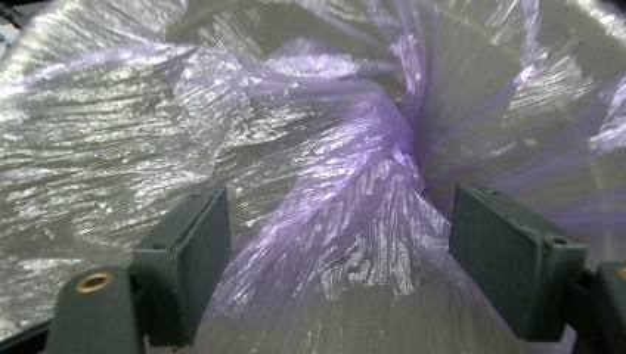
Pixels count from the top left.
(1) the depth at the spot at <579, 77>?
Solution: 5.2 inches
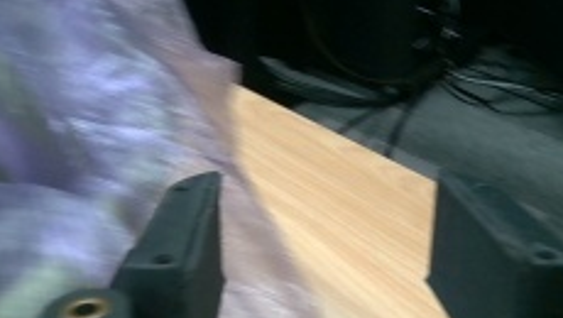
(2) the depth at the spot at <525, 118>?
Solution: 66.9 inches
